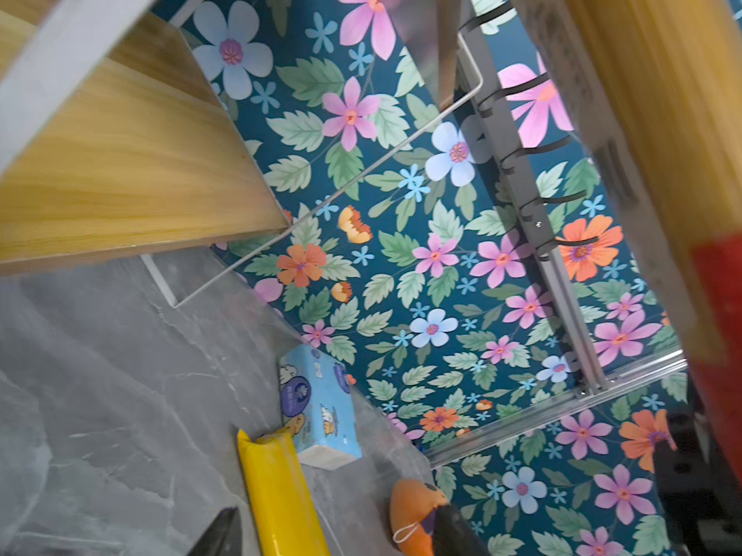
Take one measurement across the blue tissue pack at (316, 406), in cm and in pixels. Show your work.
Real span ~ 9.8 cm
Endpoints: (282, 413), (351, 401)
Apparent span = sqrt((351 - 282)**2 + (413 - 401)**2) = 70 px
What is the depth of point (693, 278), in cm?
10.2
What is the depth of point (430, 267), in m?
0.614
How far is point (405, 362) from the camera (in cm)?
74.6
